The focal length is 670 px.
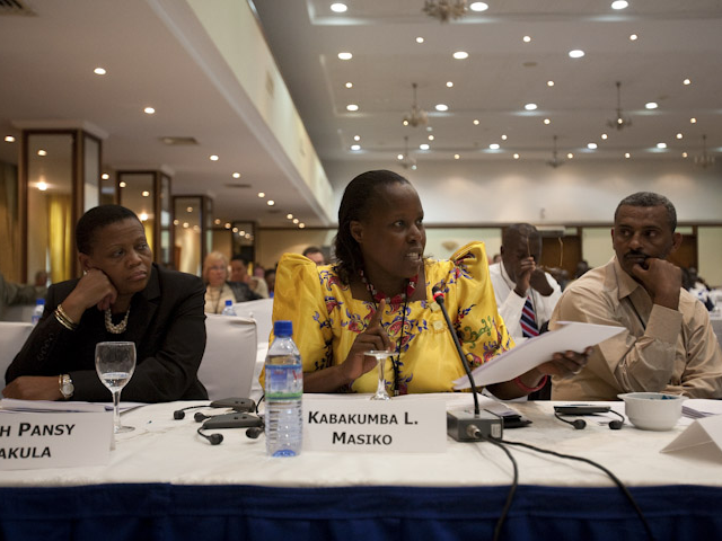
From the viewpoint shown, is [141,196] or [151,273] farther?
[141,196]

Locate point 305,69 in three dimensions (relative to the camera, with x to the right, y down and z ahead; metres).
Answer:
(-0.91, -3.27, 10.82)

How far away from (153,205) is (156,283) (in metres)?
8.81

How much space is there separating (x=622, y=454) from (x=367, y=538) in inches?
17.1

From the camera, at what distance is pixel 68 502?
3.08 ft

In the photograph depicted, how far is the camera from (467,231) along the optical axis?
59.9 feet

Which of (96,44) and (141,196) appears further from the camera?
(141,196)

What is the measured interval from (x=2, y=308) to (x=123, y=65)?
7.61 feet

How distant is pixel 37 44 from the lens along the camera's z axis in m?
5.05

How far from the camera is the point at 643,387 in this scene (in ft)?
5.94

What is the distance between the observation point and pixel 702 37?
9.04 m

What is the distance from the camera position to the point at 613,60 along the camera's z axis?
390 inches

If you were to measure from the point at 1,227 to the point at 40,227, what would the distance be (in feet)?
11.1

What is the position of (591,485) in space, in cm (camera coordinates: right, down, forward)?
(32, 29, 90)

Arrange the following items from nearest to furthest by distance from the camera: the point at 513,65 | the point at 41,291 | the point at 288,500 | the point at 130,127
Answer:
the point at 288,500 < the point at 41,291 < the point at 130,127 < the point at 513,65

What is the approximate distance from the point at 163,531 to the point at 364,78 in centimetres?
1064

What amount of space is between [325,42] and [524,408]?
8834 millimetres

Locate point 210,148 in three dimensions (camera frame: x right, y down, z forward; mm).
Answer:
(-2016, -1640, 8953)

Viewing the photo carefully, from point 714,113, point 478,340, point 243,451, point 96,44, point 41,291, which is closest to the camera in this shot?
point 243,451

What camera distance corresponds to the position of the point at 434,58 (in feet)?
32.3

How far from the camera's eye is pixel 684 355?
195cm

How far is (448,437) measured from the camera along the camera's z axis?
3.75ft

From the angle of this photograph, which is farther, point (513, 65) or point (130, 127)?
point (513, 65)
